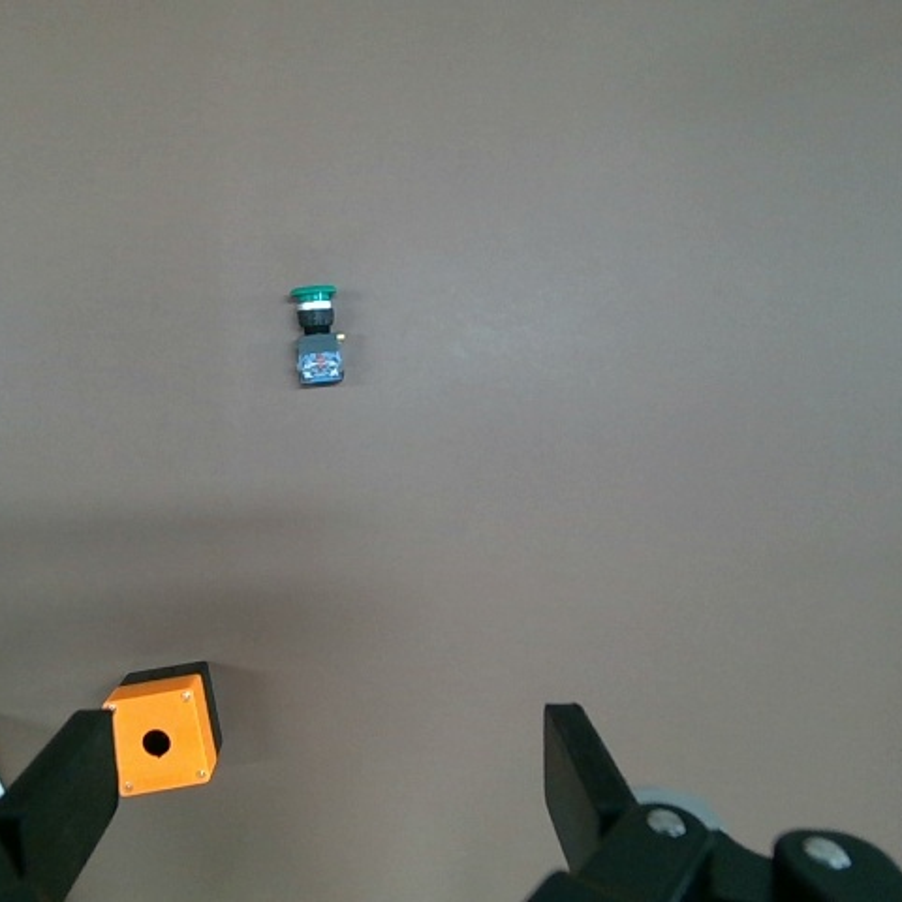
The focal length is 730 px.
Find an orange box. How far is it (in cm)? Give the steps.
Pixel: (168, 722)
Edge pixels: (153, 669), (174, 787)
Span in pixels = sqrt((174 - 153)**2 + (787 - 669)**2) = 120 px
Real span ~ 9.7 cm
Distance from the camera = focal length * real span / span in pixels = 730 * 9.7 / 120 = 59.0 cm
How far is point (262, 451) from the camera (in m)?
0.618
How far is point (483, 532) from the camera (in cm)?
63.0
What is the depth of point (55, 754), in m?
0.129
